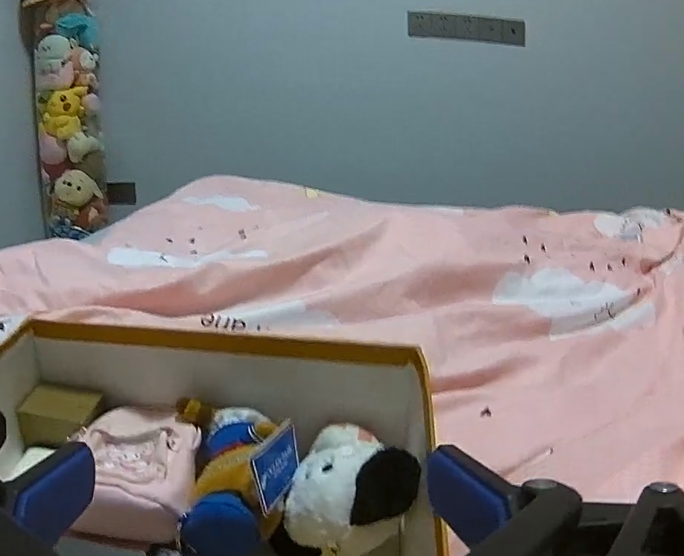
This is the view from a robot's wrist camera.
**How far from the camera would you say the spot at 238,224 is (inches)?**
roughly 38.1 in

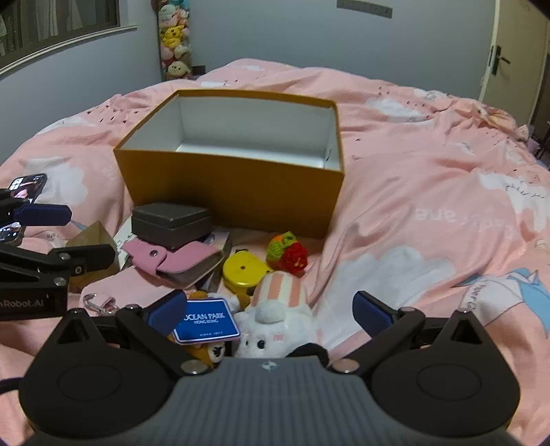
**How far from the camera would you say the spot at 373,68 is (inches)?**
roughly 61.9 in

